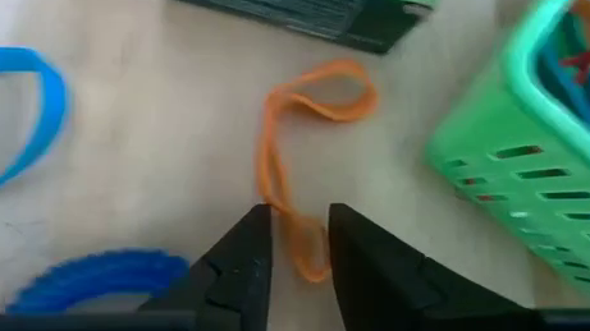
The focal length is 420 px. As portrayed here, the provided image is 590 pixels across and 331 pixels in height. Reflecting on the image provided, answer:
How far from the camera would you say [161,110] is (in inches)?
4.46

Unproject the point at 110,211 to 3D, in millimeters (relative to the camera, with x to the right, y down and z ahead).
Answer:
(-48, 12, 105)

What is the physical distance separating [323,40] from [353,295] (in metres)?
0.077

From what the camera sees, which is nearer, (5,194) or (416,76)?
(5,194)

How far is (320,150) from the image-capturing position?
0.402ft

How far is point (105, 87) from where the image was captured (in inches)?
4.35

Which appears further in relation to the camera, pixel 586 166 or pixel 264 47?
pixel 264 47

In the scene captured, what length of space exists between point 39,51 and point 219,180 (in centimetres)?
6.0

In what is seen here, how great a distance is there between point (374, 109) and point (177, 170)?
0.202 feet

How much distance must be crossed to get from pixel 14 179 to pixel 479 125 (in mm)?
110

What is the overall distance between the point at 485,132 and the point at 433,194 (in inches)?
1.64

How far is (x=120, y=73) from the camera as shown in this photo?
112mm

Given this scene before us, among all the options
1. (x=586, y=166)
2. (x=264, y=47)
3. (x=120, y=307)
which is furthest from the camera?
(x=264, y=47)

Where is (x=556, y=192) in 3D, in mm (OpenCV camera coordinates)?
(55, 6, 92)

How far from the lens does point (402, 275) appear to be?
0.070 metres

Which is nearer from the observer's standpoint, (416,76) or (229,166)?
(229,166)

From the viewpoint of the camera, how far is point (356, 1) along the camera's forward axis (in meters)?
0.109

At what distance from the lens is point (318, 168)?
0.398ft

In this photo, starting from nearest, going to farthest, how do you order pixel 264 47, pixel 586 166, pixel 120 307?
pixel 586 166 < pixel 120 307 < pixel 264 47

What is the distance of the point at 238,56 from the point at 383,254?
0.239 feet

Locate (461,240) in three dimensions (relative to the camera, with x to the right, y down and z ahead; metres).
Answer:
(0.049, 0.022, 0.127)

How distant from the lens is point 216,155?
0.376 feet

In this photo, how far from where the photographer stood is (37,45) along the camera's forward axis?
0.108 meters
